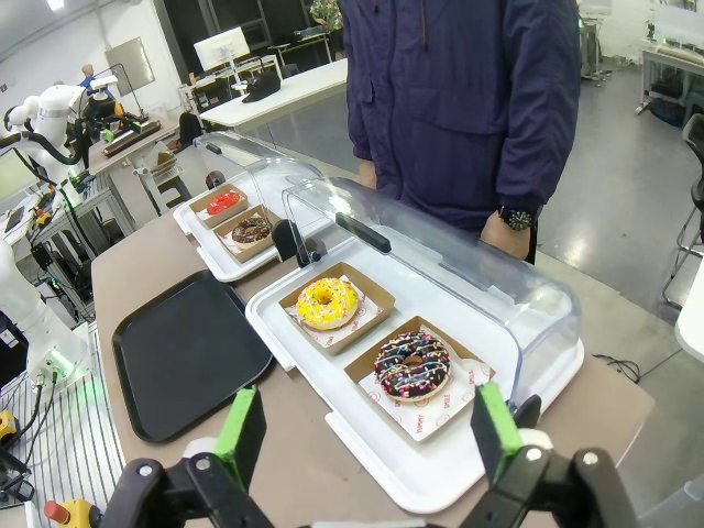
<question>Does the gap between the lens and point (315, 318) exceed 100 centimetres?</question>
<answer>Nope.</answer>
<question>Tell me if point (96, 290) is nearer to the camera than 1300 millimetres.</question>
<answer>Yep.</answer>
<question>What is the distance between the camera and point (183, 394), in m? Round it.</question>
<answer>0.56 metres.</answer>
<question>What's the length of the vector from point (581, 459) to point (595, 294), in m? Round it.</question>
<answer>1.55 metres.</answer>
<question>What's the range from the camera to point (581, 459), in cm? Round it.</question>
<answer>8 centimetres.</answer>
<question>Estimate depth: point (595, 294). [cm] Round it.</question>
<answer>135 centimetres.</answer>
